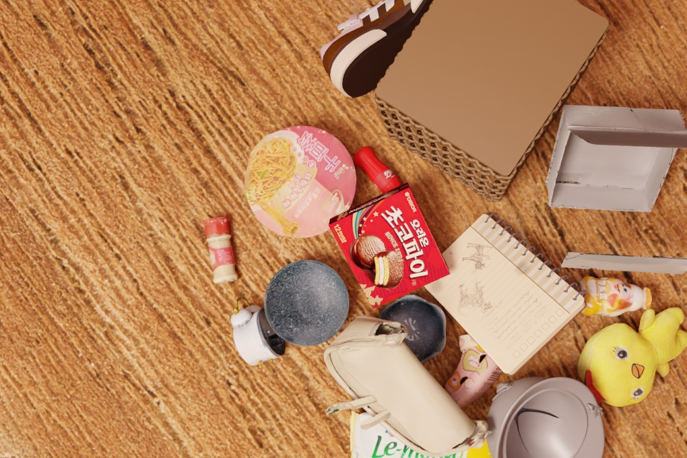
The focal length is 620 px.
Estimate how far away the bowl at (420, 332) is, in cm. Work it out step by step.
Endpoints: (396, 299), (442, 350)
True size ≈ 10.9 cm
Size in the image = sqrt((442 - 396)^2 + (350 - 299)^2) = 69 px
Distance = focal length * true size / size in the image = 620 * 10.9 / 69 = 97.9 cm
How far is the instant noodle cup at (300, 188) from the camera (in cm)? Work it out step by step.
Endpoints: (244, 181), (356, 181)
True size ≈ 18.2 cm
Size in the image = 356 - 244 = 112 px
Distance = focal length * true size / size in the image = 620 * 18.2 / 112 = 100.8 cm
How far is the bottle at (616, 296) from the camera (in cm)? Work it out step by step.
Endpoints: (584, 295), (652, 298)
True size ≈ 10.6 cm
Size in the image = sqrt((652 - 584)^2 + (298 - 295)^2) = 68 px
Distance = focal length * true size / size in the image = 620 * 10.6 / 68 = 96.6 cm
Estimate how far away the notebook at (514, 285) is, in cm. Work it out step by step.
Endpoints: (452, 243), (549, 340)
True size ≈ 21.0 cm
Size in the image = sqrt((549 - 452)^2 + (340 - 243)^2) = 137 px
Distance = focal length * true size / size in the image = 620 * 21.0 / 137 = 95.0 cm
